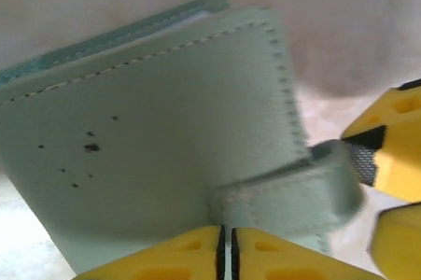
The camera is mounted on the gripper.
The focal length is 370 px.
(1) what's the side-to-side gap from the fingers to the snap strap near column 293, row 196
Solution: right by 1.6 cm
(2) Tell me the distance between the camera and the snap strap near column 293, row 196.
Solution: 9.3 cm
